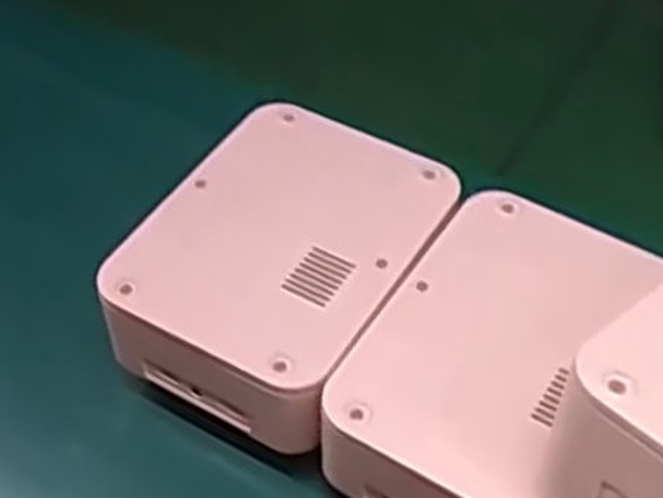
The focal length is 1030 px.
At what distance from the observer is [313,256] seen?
0.39 metres

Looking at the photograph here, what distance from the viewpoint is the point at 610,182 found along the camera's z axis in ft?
1.60

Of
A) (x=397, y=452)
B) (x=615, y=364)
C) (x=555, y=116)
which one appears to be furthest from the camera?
(x=555, y=116)

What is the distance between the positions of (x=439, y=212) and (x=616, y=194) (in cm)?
12.2

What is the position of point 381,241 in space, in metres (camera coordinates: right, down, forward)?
(0.019, -0.003, 0.391)

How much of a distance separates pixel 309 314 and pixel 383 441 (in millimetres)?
55

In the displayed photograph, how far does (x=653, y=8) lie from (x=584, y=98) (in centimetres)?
6.5

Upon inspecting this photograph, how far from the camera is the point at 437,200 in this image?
15.99 inches

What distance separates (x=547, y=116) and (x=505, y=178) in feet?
0.14

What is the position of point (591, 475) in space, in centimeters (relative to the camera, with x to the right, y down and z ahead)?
(7.2, 6.3, 29.0)

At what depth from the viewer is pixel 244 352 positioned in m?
0.35

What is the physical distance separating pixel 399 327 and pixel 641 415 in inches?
4.36

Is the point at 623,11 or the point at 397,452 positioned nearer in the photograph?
the point at 397,452

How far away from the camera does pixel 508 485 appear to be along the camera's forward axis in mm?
326

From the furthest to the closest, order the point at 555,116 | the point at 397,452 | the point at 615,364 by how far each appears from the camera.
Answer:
the point at 555,116 → the point at 397,452 → the point at 615,364

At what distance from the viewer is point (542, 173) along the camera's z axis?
492 millimetres

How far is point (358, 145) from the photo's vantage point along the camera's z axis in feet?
1.41

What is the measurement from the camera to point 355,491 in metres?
0.36

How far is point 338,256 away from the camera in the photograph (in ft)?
1.27

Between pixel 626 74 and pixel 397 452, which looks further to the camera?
pixel 626 74

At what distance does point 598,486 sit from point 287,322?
12.3 centimetres

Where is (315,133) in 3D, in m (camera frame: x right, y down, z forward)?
(-0.007, -0.048, 0.437)

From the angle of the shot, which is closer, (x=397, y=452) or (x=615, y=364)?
(x=615, y=364)
